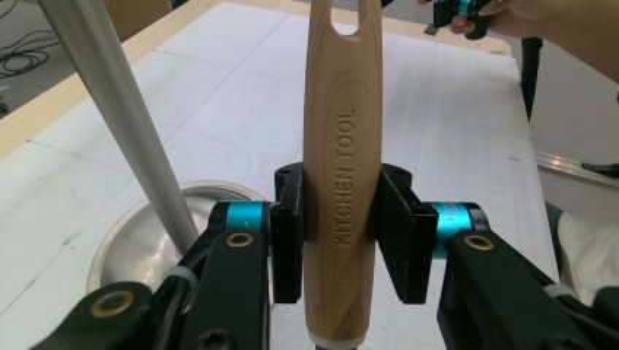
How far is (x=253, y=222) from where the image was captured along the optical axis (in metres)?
0.077

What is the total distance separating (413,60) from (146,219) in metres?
0.408

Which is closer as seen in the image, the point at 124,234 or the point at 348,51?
the point at 348,51

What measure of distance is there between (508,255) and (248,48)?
0.467 m

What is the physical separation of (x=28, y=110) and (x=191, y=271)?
425mm

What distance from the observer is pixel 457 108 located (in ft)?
1.289

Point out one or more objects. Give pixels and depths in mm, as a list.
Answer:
- wooden handle (340, 146): 89 mm

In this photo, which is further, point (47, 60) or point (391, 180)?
point (47, 60)

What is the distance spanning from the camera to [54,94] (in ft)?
1.250

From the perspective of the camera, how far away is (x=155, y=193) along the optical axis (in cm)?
17.8

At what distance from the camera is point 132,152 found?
15.4 centimetres

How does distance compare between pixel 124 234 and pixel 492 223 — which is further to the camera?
pixel 492 223

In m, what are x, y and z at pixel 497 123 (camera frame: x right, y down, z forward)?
(0.225, -0.062, 0.378)

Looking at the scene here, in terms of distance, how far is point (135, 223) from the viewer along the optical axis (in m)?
0.257

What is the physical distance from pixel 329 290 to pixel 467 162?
290mm

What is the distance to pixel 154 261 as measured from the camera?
0.237m

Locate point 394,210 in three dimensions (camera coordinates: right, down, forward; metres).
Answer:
(0.022, 0.009, 0.081)

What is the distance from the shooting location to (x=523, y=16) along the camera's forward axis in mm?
330
